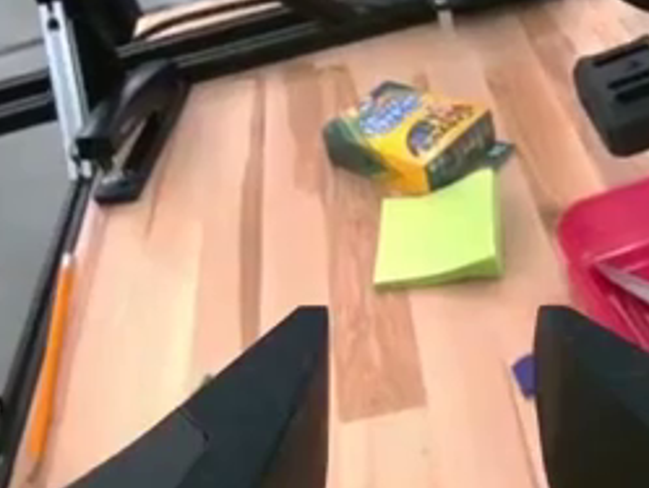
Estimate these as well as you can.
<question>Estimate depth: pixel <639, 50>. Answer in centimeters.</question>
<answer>33.2 cm.</answer>
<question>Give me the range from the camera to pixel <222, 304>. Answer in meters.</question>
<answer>Close to 0.538 m.</answer>
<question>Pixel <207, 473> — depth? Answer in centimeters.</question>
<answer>Roughly 6.5 cm from the viewpoint.</answer>
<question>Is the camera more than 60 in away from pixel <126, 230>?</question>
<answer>nope</answer>
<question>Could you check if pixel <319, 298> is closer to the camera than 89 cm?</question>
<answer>yep</answer>
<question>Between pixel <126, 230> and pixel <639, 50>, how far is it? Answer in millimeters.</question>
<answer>approx 409 mm</answer>
